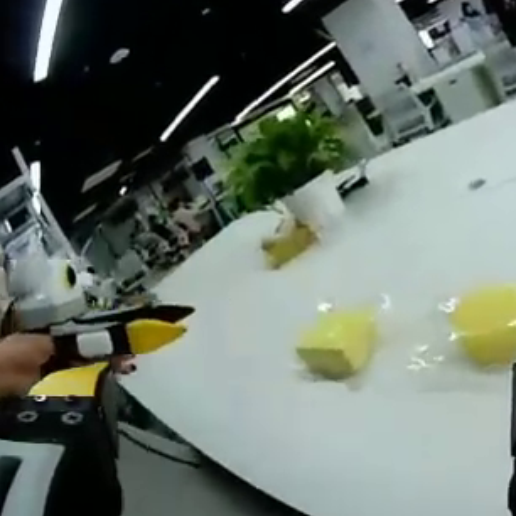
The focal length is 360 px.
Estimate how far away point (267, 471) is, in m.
0.294
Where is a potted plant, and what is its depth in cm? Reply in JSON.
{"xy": [285, 167], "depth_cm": 81.5}
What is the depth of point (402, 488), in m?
0.209
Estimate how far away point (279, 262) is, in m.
0.876
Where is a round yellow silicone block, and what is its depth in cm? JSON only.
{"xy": [491, 316], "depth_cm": 27.9}
